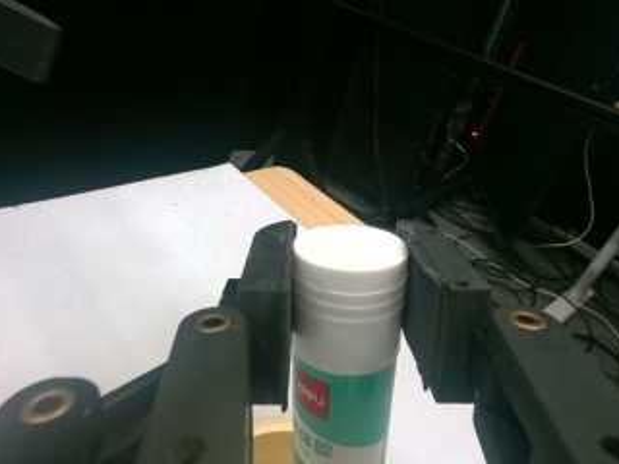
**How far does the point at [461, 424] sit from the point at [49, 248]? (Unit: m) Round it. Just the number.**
0.4

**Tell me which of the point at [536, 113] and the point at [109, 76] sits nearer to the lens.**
point at [109, 76]

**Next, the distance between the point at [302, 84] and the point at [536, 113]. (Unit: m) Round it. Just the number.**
0.9

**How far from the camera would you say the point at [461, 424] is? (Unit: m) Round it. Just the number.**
0.3

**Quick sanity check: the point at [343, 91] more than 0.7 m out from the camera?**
yes

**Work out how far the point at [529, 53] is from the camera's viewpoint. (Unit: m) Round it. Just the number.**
1.6

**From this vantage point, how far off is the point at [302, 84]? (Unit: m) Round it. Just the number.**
1.4

